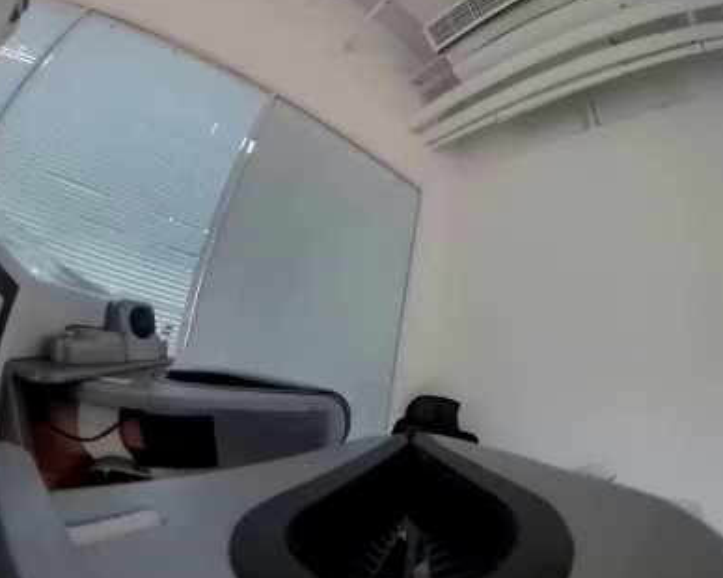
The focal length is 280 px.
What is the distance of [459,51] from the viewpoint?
131.4 cm

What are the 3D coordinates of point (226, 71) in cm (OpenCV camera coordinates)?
(-73.3, -110.6, 121.9)

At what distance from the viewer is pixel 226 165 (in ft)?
4.010

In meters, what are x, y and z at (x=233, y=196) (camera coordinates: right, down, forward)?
(-0.588, -0.417, 1.235)

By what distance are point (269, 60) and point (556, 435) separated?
8.128 feet

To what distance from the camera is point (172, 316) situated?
106.9 cm

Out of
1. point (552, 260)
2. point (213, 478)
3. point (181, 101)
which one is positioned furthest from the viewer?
point (552, 260)

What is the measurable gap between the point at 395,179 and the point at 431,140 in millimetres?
486

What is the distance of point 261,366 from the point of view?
1.236m

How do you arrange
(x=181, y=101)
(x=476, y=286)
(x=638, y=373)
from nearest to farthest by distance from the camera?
(x=638, y=373), (x=181, y=101), (x=476, y=286)

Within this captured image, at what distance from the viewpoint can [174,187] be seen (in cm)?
110.1

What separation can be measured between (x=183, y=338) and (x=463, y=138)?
2416mm

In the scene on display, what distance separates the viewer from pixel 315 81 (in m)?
1.497

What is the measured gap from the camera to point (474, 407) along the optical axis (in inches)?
57.60

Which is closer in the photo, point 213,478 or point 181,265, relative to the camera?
point 213,478

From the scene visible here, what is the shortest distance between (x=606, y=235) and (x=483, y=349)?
926mm

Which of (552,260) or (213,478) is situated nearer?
(213,478)

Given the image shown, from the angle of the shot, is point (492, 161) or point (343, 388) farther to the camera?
point (492, 161)

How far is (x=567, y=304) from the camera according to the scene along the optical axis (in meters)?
1.174

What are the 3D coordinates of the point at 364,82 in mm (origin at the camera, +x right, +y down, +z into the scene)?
(-25, -1402, 1695)

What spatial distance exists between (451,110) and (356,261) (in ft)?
4.257

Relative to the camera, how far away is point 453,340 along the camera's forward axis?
5.660 feet

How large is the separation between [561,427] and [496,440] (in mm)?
375
